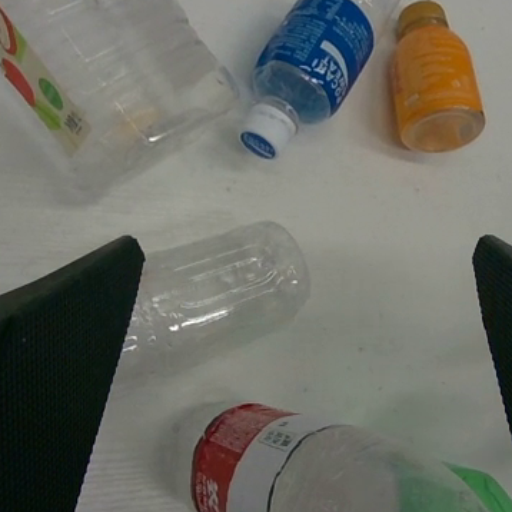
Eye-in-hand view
Query: Please state which is smaller in reality, the orange bottle at [434, 83] or the white cap at [269, 129].
Result: The white cap.
Query: Does the orange bottle at [434, 83] appear to the left or to the right of the blue-labelled bottle at [311, 65] in the frame?
Result: Right.
Query: Taking the orange bottle at [434, 83] as the fixed target, in which direction, right or left, must the white cap at [269, 129] travel within the frame?
Result: Right.
